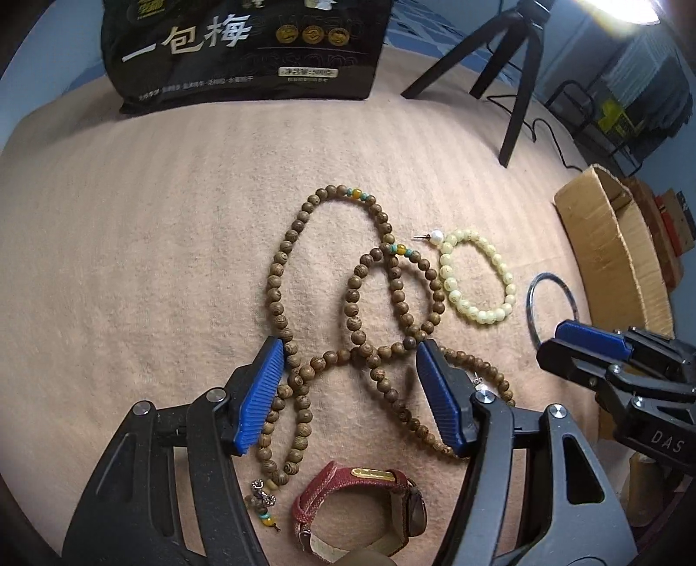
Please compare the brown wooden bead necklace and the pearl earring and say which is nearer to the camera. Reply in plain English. The nearer one is the brown wooden bead necklace.
